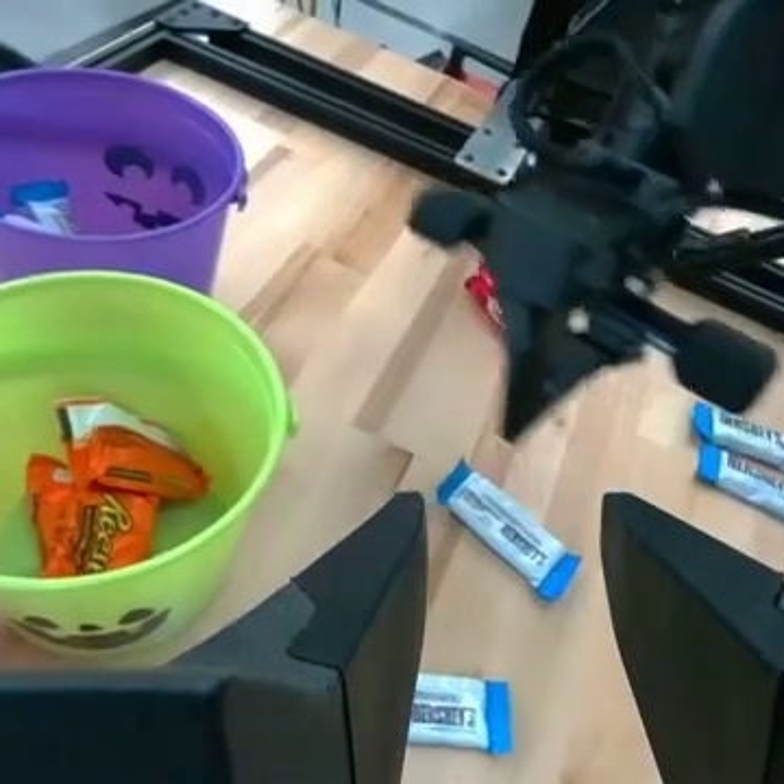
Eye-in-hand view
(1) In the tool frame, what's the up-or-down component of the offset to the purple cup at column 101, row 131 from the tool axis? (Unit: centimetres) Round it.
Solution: up 6cm
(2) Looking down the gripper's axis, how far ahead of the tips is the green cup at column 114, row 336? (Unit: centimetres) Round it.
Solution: about 22cm
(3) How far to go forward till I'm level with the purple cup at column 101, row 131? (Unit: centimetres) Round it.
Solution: about 35cm
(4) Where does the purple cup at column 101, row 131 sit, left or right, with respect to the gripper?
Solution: left
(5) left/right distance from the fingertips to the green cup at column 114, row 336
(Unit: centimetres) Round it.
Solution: left 17cm
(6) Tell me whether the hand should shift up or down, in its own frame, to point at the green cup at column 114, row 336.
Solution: down
